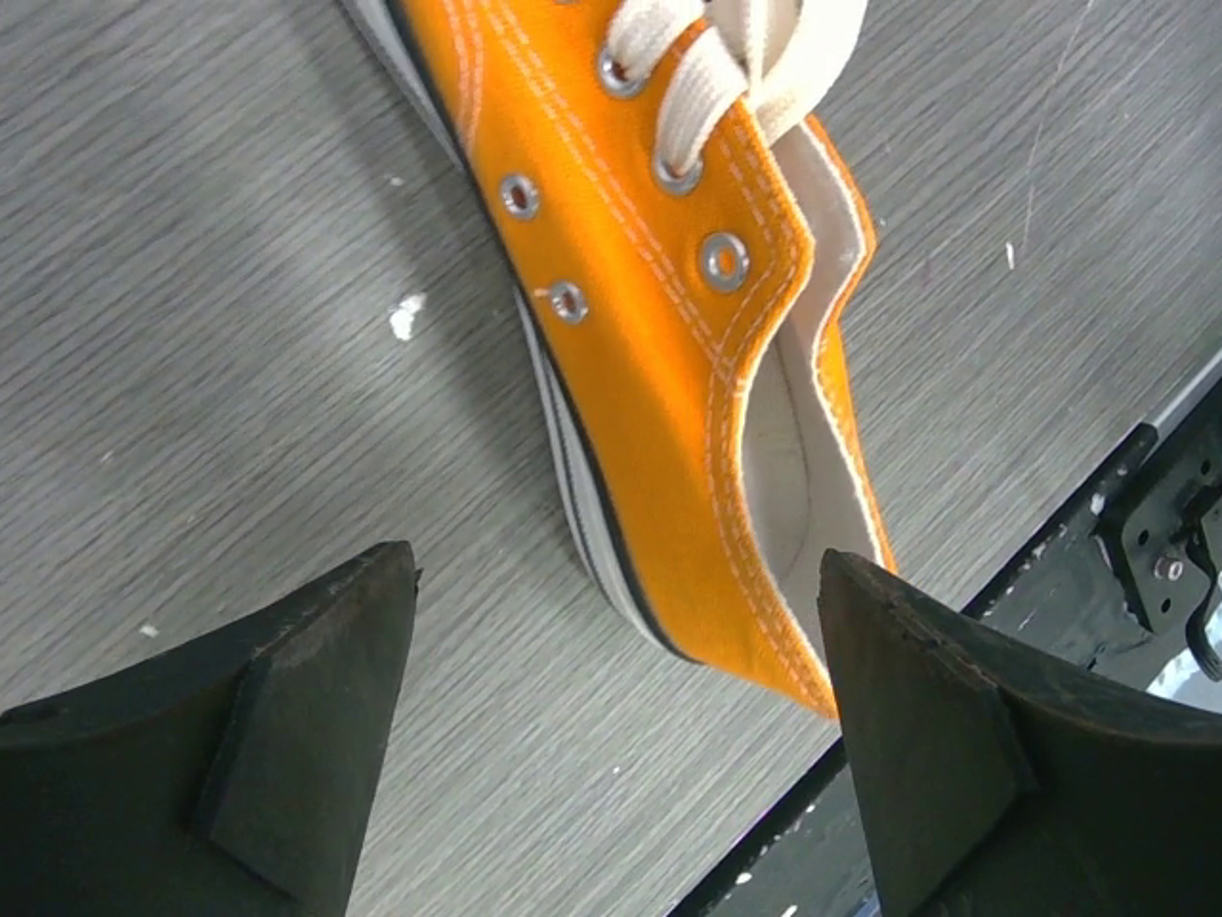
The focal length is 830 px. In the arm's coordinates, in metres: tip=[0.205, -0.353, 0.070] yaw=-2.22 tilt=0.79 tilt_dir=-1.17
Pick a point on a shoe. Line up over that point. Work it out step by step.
Shoe: pixel (642, 148)
Spot straight below the gripper: (510, 495)
Error right in the image ≈ 0.005 m
Error up in the image ≈ 0.071 m
Image right, in the arm's axes = (cos(yaw), sin(yaw)) = (cos(-2.22), sin(-2.22)) = (-0.605, -0.797)
Image up, in the arm's axes = (-sin(yaw), cos(yaw)) = (0.797, -0.605)
Move = error right × image right + error up × image up = 0.005 × (-0.605, -0.797) + 0.071 × (0.797, -0.605) = (0.054, -0.047) m
New position = tip + move = (0.205, -0.353) + (0.054, -0.047) = (0.259, -0.400) m
Length of the move = √(0.054² + (-0.047)²) = 0.072 m
Lined up already (within 0.02 m)? 0.072 ≥ 0.02, so no
